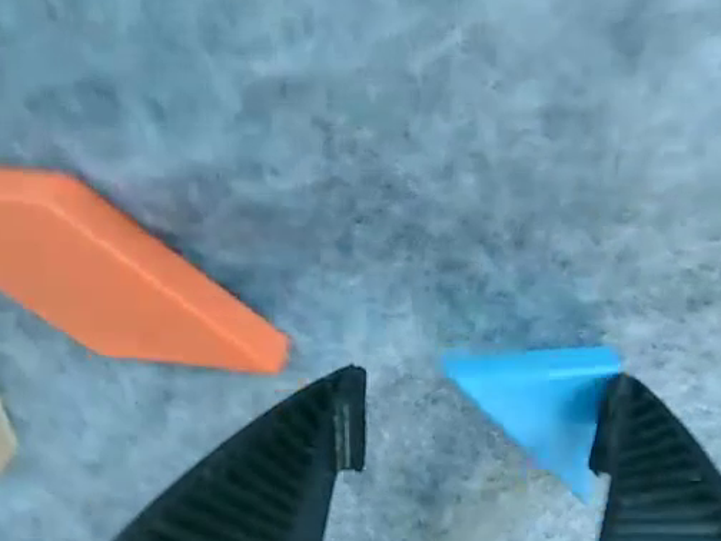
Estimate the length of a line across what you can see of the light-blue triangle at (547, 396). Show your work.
True span ≈ 2.4 cm
Edge pixels: (509, 435), (597, 347)
Apparent span = √((597 - 509)² + (435 - 347)²) = 124 px
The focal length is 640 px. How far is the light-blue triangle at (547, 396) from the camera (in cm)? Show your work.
Depth = focal length · true span / apparent span = 640 · 2.4 / 124 = 12.4 cm
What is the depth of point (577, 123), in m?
0.104
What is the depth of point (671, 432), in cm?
10.1
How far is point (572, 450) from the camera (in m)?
0.124
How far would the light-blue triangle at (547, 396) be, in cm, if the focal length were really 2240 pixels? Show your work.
Depth = focal length · true span / apparent span = 2240 · 2.4 / 124 = 43.4 cm
